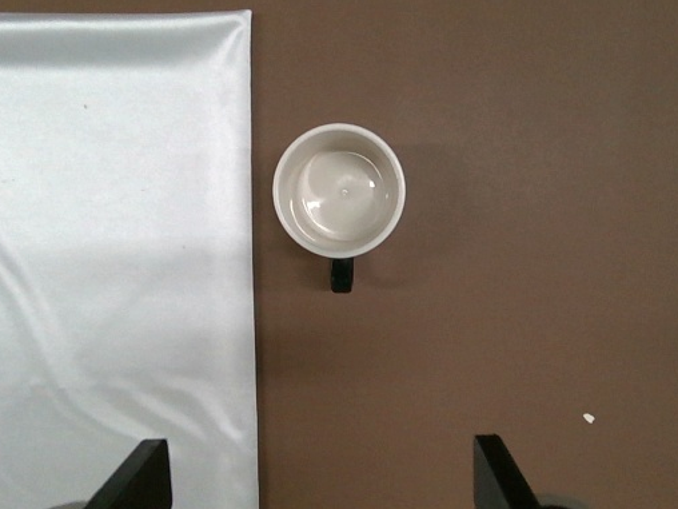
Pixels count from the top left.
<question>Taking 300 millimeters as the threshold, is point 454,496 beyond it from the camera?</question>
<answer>Yes</answer>
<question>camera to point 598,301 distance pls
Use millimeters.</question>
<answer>About 449 millimeters</answer>
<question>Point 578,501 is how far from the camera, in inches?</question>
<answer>About 18.4 inches</answer>
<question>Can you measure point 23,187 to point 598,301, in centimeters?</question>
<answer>About 52.4 centimeters</answer>
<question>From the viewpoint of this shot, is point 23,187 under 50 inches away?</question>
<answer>Yes</answer>
